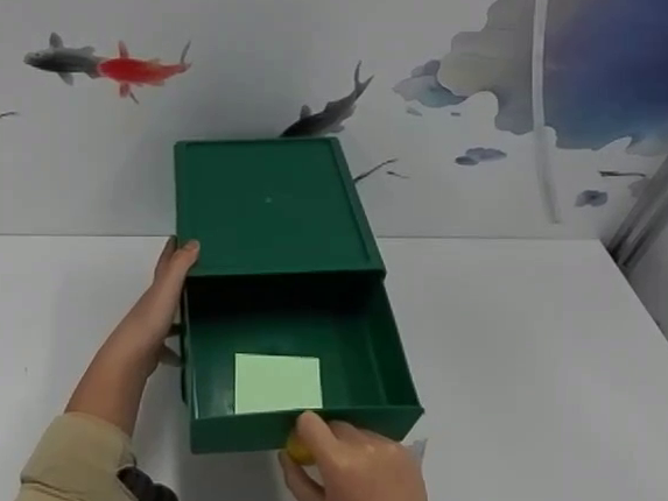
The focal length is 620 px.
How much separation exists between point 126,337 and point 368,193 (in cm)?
47.7

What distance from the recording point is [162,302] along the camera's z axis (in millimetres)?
509

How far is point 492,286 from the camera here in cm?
89.0

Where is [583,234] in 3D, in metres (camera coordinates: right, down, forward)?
(0.358, -0.023, 1.004)

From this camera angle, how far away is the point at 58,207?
0.779 m

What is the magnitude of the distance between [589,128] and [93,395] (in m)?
0.712

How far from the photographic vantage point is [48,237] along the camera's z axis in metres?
0.825

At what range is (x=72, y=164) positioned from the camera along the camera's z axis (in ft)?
2.454

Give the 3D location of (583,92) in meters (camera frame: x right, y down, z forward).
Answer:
(0.297, -0.193, 0.841)

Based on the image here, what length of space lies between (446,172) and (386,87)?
0.163 meters

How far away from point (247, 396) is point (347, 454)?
0.427ft

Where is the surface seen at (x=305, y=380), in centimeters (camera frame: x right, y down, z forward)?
(-2.6, 11.5, 55.2)

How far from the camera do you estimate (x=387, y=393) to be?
1.882ft

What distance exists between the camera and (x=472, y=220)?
951mm

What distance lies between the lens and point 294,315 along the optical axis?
60.1 cm

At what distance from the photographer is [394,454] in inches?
17.70

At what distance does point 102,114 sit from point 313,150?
0.266 meters
